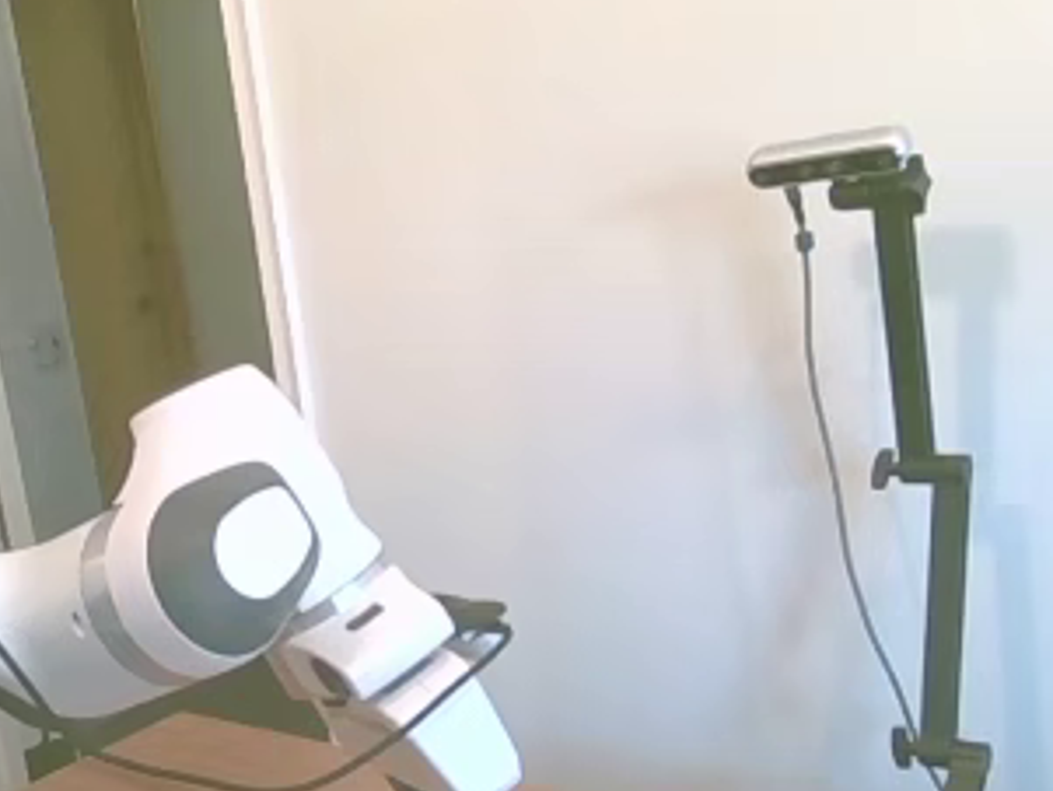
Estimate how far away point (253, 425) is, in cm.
70.1
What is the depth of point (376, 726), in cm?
75.8
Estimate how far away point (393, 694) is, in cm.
68.5
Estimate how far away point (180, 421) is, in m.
0.687
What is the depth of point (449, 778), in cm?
68.2
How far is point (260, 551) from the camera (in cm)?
65.2
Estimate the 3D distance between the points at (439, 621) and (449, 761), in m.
0.070
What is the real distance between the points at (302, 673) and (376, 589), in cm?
5.9
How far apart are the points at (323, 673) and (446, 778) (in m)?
0.084
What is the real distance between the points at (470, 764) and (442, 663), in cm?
5.2
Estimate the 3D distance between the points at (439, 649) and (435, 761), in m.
0.058
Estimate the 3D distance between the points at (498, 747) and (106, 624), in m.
0.204
